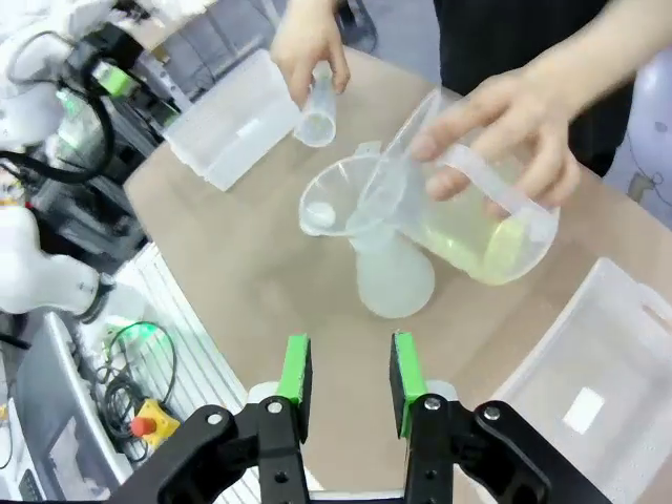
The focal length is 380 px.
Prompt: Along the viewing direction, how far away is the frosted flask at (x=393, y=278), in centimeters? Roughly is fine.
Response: 42

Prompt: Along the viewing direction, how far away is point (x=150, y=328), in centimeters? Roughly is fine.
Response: 77

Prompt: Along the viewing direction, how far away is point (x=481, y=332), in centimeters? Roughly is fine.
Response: 45

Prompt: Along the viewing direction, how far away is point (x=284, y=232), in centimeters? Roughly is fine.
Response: 61

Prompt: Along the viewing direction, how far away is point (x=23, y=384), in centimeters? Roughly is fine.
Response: 79

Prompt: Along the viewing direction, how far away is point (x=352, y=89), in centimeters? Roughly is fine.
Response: 70

